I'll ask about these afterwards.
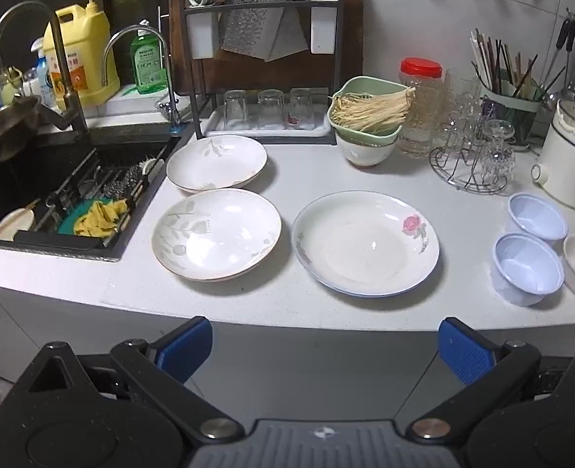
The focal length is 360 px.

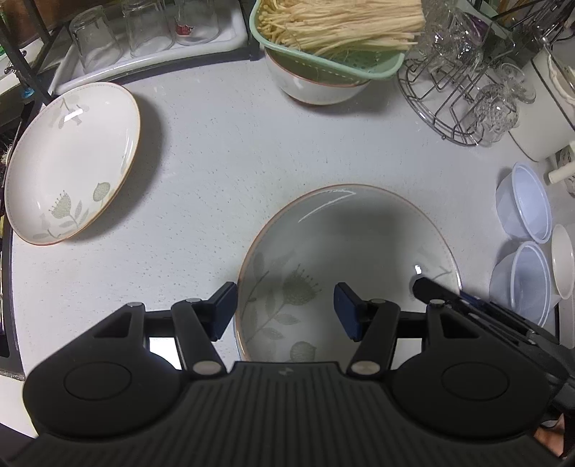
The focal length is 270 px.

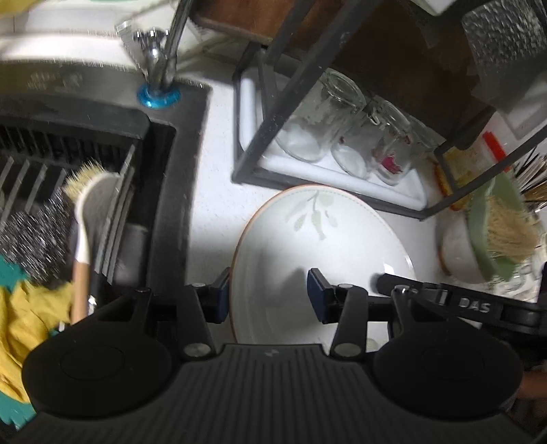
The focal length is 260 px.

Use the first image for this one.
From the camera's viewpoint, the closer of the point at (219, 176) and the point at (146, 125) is the point at (219, 176).
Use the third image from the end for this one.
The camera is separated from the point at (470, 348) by 10.6cm.
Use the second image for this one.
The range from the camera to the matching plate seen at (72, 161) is 21.4cm.
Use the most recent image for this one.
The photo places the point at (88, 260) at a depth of 17.2cm.
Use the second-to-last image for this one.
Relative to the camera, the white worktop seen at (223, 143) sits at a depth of 24.5cm.
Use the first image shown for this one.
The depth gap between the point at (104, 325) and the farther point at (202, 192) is 8.3cm.
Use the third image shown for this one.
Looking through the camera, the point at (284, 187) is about 22.7cm away.
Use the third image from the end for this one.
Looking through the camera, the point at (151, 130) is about 81.1cm away.
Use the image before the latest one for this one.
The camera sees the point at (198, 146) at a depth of 24.0cm.
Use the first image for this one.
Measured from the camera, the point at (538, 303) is 41.1cm away.
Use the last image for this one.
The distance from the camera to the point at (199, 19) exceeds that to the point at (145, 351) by 10.7cm.
